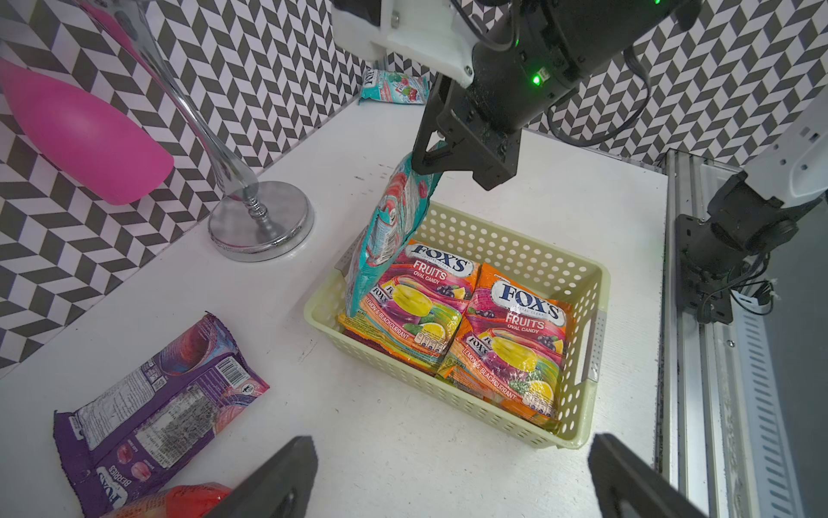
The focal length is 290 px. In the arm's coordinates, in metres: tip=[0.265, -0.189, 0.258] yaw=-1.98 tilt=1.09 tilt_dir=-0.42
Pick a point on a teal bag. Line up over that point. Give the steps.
Teal bag: pixel (389, 225)
Where the gripper would land: (433, 478)
Error right in the picture: about -0.038 m
Error up in the picture: about 0.155 m
Picture right, in the arm's axes = (cos(yaw), sin(yaw)) = (cos(-1.98), sin(-1.98)) = (-0.398, -0.917)
Picture up, in the arm's axes = (-sin(yaw), cos(yaw)) = (0.917, -0.398)
Move = error right * picture right + error up * picture up = -0.038 * (-0.398, -0.917) + 0.155 * (0.917, -0.398) = (0.157, -0.027) m
Target = tip + move = (0.265, -0.189) + (0.157, -0.027) = (0.422, -0.216) m
Length of the move = sqrt(0.157^2 + (-0.027)^2) = 0.159 m
Lined up before moving (within 0.02 m)? 0.159 >= 0.02, so no
